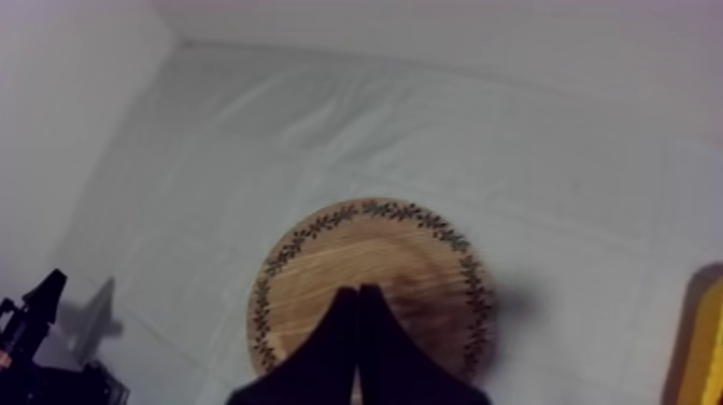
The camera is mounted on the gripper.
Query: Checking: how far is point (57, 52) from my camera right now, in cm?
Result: 60.2 centimeters
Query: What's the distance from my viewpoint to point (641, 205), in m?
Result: 0.455 meters
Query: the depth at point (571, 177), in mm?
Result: 493 millimeters
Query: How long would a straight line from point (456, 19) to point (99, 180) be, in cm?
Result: 72.6 centimeters
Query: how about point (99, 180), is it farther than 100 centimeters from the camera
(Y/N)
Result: N
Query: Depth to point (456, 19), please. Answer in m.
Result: 0.526 meters
